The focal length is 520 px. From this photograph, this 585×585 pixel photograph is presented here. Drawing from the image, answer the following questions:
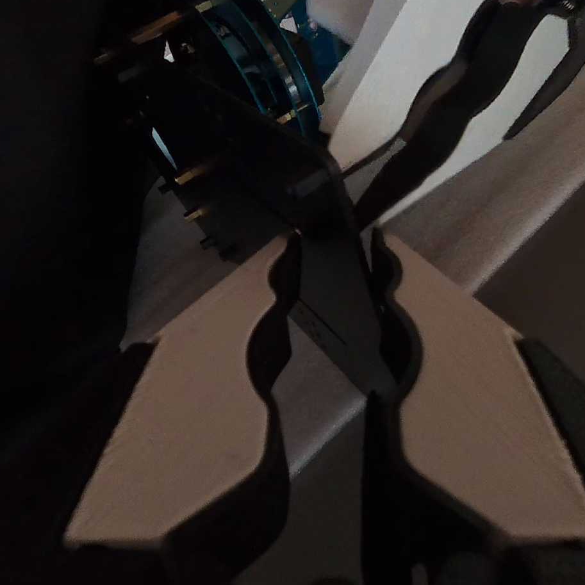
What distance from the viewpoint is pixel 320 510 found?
0.199 m

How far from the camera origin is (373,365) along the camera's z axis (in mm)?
173

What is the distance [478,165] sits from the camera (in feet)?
0.849

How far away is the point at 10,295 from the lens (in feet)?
0.876

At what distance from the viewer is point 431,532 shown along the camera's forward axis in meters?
0.068

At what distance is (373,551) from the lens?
0.178 metres

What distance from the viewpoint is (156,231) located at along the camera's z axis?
403mm
